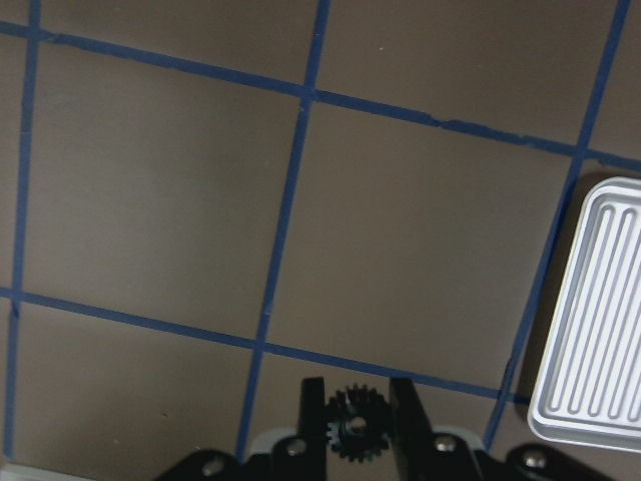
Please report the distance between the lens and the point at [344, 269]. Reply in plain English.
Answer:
Looking through the camera, the point at [344, 269] is about 43.3 cm away.
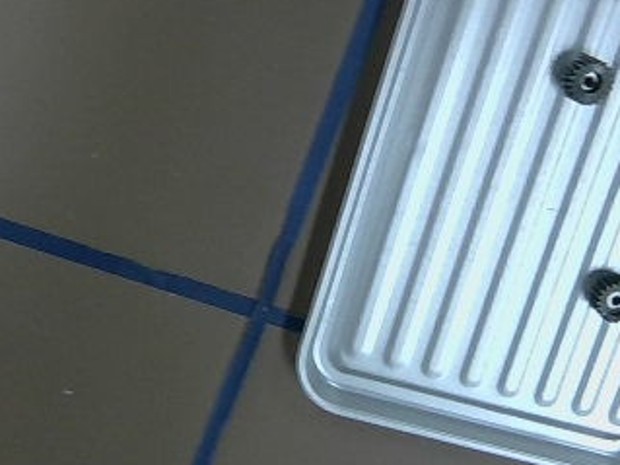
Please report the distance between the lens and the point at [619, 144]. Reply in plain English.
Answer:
Looking through the camera, the point at [619, 144] is about 43.7 cm away.
